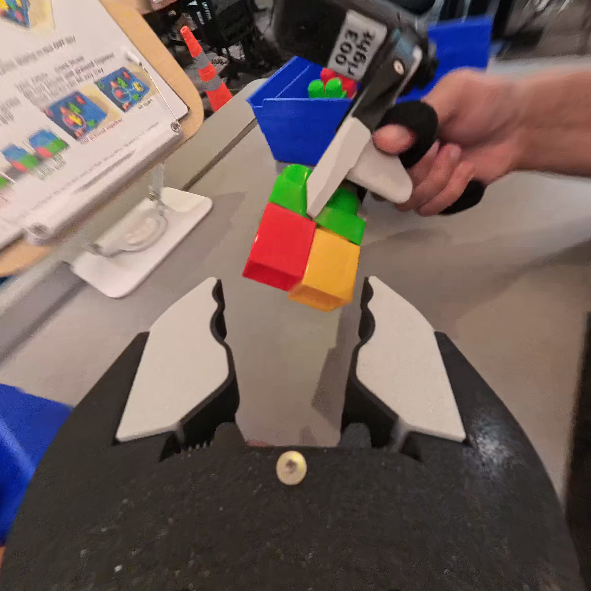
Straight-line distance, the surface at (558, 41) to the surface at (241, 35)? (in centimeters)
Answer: 253 centimeters
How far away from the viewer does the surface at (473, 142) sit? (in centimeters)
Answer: 18 centimeters
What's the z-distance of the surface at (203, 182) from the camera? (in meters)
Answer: 0.48 meters
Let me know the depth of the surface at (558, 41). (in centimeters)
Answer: 173 centimeters
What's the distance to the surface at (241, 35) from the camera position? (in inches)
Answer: 93 inches
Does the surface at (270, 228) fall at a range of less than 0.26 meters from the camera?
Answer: yes
